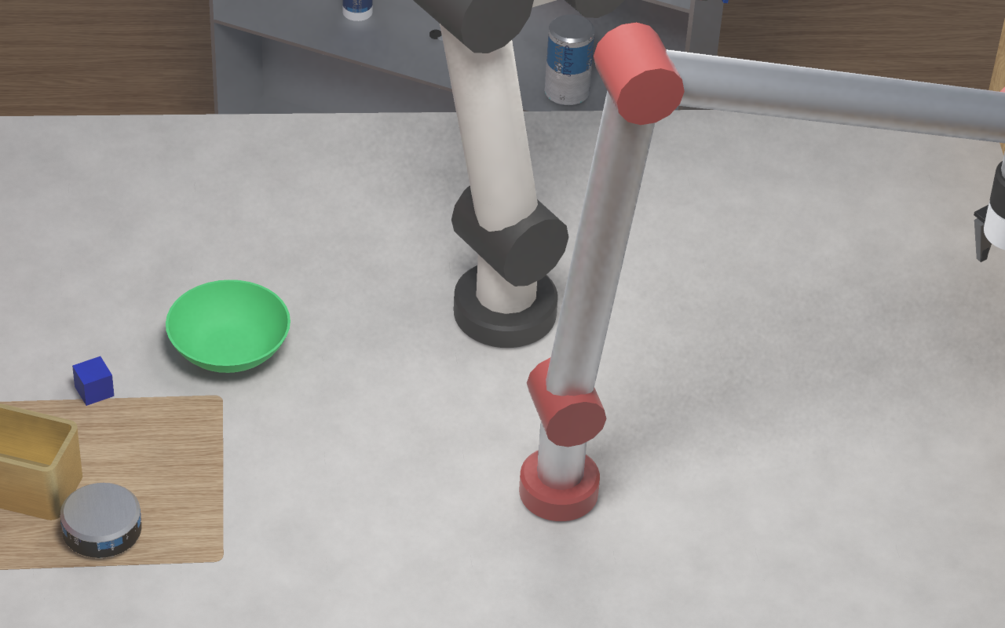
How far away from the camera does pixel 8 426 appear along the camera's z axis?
273.8 cm

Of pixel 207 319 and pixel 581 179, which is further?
pixel 581 179

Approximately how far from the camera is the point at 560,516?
272.8cm

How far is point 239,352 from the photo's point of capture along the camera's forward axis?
2.901 meters

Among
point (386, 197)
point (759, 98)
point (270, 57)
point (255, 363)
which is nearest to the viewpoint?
point (759, 98)

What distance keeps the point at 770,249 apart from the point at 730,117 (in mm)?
257

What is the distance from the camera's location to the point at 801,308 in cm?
300.0

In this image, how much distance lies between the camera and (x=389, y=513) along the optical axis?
273.6cm

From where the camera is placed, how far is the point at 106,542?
2.651 m

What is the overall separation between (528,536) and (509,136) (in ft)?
1.428

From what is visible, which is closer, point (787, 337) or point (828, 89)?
point (828, 89)

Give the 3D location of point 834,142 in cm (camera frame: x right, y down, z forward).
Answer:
(42.9, -22.2, 323.1)

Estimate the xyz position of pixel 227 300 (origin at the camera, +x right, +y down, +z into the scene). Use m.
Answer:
(-0.323, -0.016, 2.937)

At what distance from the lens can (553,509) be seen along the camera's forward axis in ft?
8.924

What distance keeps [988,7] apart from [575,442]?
235.1 centimetres

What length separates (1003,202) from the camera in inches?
103.34

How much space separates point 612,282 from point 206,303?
0.609 metres

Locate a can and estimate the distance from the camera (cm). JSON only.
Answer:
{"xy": [100, 520], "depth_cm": 266.4}
